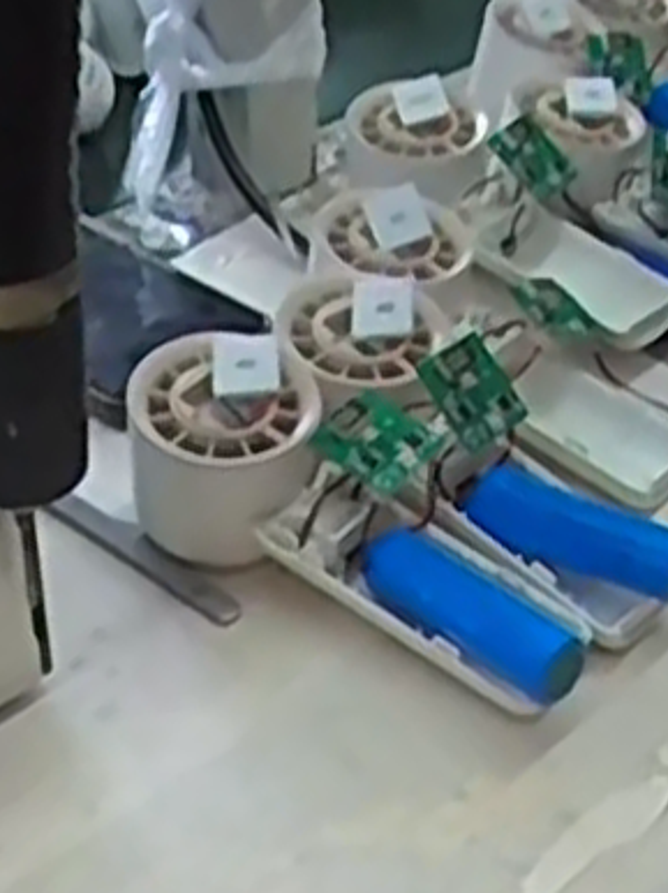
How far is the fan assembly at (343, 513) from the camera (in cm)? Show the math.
Endpoints: (138, 365), (586, 659)
Real span ~ 16.3 cm
Span in pixels = sqrt((586 - 138)**2 + (659 - 365)**2) = 536 px
Focal length ~ 1550 px
Distance = focal length * real span / span in pixels = 1550 * 16.3 / 536 = 47.1 cm
